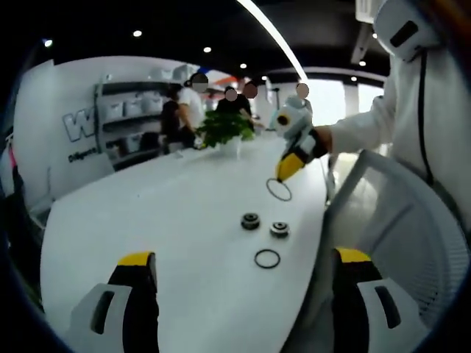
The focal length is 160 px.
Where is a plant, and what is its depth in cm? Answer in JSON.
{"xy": [219, 128], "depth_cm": 88.8}
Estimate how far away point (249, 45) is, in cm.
287.5
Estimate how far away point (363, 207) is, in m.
0.229
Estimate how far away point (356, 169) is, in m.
0.306
